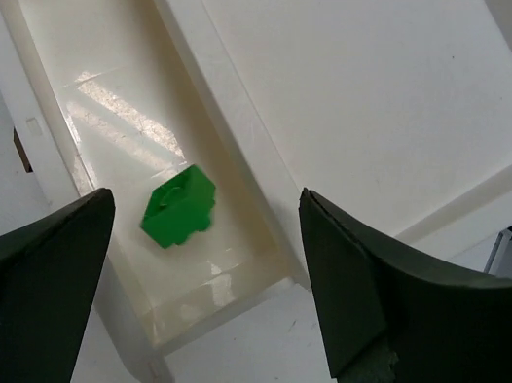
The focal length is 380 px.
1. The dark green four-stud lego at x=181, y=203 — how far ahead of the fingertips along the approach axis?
3.3 cm.
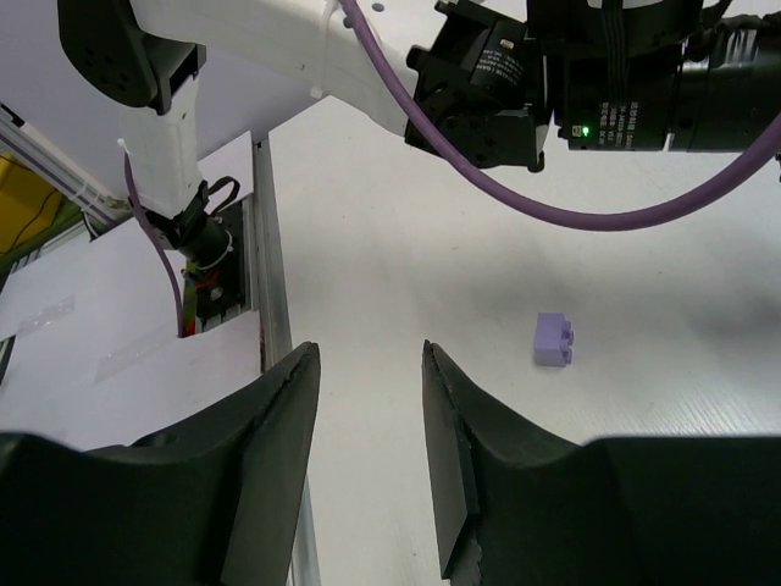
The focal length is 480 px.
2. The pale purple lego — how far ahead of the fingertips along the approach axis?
12.7 cm.
